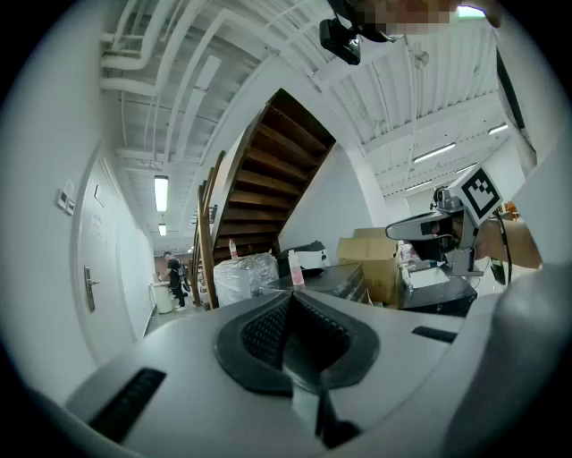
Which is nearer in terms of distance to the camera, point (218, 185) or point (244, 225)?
point (218, 185)

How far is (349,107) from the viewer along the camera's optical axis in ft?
4.331

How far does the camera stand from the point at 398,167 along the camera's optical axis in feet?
10.223

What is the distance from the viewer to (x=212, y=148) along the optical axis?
1295mm

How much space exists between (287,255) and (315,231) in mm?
649

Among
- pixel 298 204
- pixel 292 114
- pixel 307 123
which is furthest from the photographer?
pixel 298 204

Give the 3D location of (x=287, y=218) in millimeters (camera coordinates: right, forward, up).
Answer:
(-5, 2435, 128)

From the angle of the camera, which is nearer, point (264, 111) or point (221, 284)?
point (264, 111)

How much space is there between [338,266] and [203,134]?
2.035m

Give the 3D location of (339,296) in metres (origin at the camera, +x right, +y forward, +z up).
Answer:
(0.231, 0.541, -0.318)

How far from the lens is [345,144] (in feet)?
5.714

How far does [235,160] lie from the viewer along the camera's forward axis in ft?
4.269

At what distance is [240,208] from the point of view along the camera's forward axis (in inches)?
71.12

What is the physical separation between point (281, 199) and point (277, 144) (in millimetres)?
905

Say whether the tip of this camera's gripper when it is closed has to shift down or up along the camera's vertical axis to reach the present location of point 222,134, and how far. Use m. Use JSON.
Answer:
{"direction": "up", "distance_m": 1.007}

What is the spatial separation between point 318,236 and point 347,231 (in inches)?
18.27

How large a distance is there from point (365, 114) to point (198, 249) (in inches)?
141.75

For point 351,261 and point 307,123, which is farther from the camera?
point 307,123

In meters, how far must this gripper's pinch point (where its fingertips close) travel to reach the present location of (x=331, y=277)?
0.716

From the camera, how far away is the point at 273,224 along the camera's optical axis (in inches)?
97.50

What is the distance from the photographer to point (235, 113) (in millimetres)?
974

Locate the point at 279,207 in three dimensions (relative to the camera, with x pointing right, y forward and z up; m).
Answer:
(-0.133, 2.128, 0.299)

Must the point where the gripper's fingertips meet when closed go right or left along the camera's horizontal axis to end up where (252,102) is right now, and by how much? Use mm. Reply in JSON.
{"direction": "left", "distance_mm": 317}

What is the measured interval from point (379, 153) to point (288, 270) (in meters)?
2.992

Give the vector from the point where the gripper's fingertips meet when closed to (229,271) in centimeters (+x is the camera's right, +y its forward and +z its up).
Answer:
(-57.3, 109.7, -39.1)

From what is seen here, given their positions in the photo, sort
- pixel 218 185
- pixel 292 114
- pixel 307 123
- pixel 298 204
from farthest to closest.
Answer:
pixel 298 204 > pixel 218 185 > pixel 307 123 > pixel 292 114

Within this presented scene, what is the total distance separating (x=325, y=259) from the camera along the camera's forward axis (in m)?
1.792
